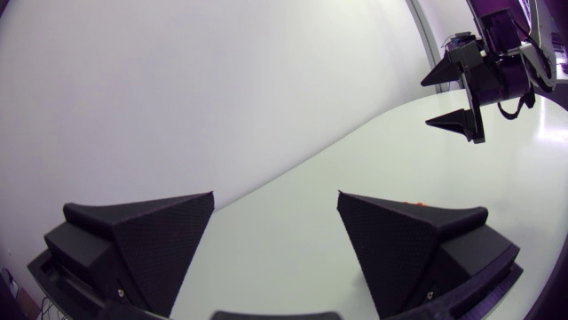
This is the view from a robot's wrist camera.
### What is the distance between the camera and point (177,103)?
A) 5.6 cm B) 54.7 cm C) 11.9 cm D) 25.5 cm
B) 54.7 cm

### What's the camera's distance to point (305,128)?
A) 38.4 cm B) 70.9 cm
B) 70.9 cm

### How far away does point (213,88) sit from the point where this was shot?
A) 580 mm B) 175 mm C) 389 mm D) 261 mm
A) 580 mm

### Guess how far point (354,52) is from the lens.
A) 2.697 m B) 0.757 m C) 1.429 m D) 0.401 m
B) 0.757 m

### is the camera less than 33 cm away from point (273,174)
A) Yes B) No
B) No

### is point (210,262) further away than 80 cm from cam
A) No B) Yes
A) No

